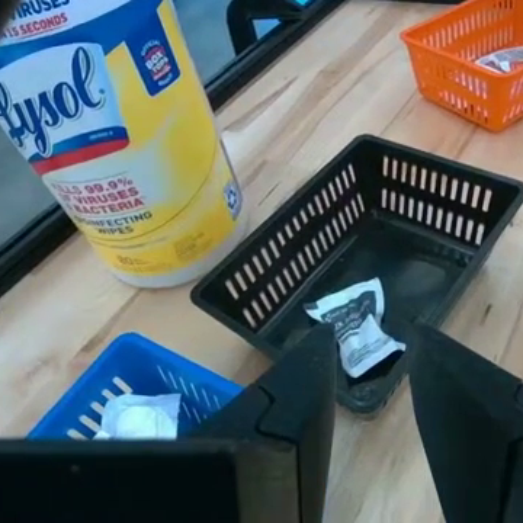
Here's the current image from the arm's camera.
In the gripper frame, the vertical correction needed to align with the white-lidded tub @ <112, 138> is 4 cm up.
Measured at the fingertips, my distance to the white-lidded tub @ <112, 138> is 19 cm.
